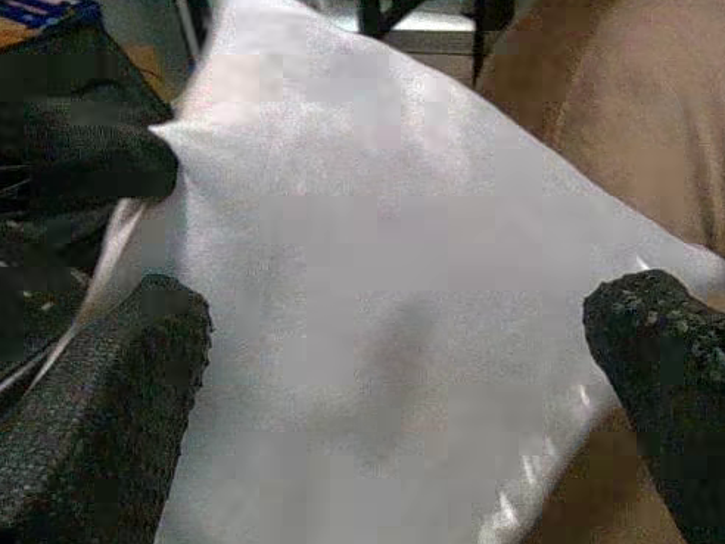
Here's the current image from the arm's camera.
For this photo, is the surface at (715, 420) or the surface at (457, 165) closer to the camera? The surface at (715, 420), I think.
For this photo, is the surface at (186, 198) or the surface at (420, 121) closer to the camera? The surface at (186, 198), I think.
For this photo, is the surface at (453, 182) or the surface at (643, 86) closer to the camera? The surface at (453, 182), I think.
